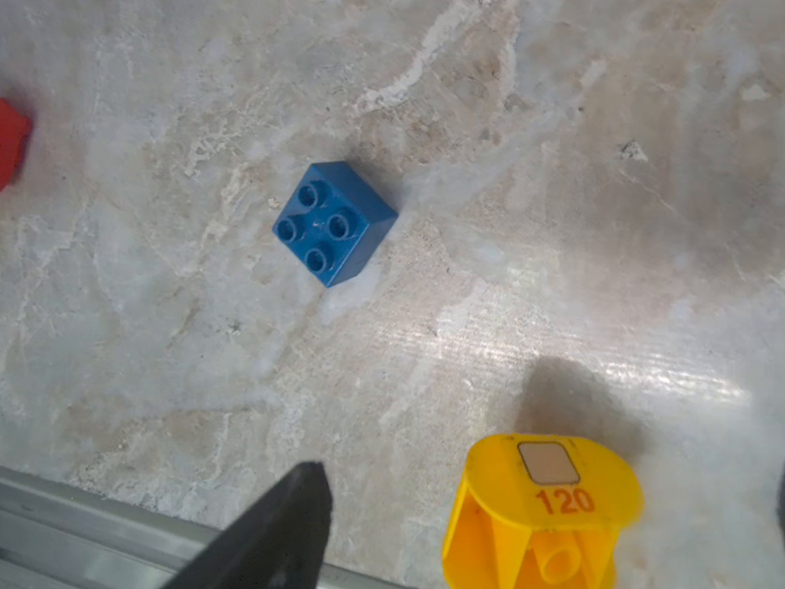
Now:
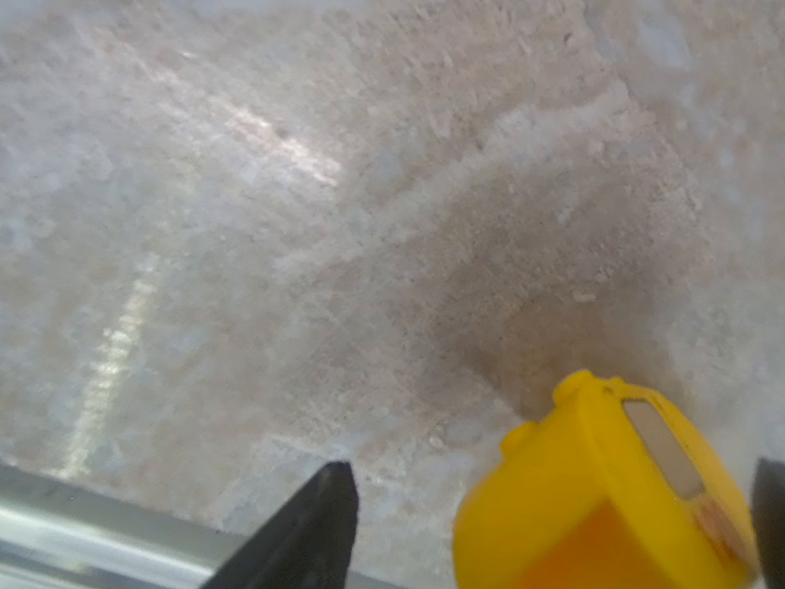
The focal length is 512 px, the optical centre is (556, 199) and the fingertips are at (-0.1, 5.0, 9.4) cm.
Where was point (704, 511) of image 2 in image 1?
[560, 489]
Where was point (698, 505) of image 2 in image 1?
[560, 487]
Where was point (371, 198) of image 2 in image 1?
[403, 376]
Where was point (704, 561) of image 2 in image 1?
[534, 511]
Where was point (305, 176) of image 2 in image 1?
[376, 376]
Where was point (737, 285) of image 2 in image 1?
[596, 354]
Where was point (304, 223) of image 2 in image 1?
[383, 397]
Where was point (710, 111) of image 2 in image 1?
[526, 270]
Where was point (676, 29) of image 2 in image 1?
[490, 243]
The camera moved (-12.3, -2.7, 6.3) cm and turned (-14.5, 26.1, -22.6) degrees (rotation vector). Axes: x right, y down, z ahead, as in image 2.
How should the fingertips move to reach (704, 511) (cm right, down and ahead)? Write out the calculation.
Same point in image 1: (560, 489)
Lens distortion: small
Without the rotation = (560, 489) rotated by (14.5, -26.1, 22.6) degrees = (230, 299)
Disparity in x = 230 − 704 = -474 px
Pixels from centre = 230 − 556 = -326 px
Depth = (focal length × move right − pixels from centre × move ahead) / disparity = (512 × (-12.3) − (-326) × 6.3) / (-474) = (-6297.6 − (-2053.8)) / (-474) = -4243.8 / (-474) = 9.0 cm
Right of the camera ≈ 2.6 cm
Down from the camera ≈ 5.1 cm
From the fingertips = (right, down, depth) − fingertips = (2.6, 5.1, 9.0) − (-0.1, 5.0, 9.4) = (2.7, 0.1, -0.4) cm
Between the fingers? maybe
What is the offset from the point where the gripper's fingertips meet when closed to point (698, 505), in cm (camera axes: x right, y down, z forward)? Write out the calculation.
Same point in image 1: (560, 487)
Lens distortion: small
Without the rotation = (560, 487) rotated by (14.5, -26.1, 22.6) degrees = (231, 297)
Disparity in x = 231 − 698 = -467 px
Pixels from centre = 231 − 556 = -325 px
Depth = (focal length × move right − pixels from centre × move ahead) / disparity = (512 × (-12.3) − (-325) × 6.3) / (-467) = (-6297.6 − (-2047.5)) / (-467) = -4250.1 / (-467) = 9.1 cm
Right of the camera ≈ 2.6 cm
Down from the camera ≈ 5.1 cm
From the fingertips = (right, down, depth) − fingertips = (2.6, 5.1, 9.1) − (-0.1, 5.0, 9.4) = (2.7, 0.1, -0.3) cm
Between the fingers? maybe
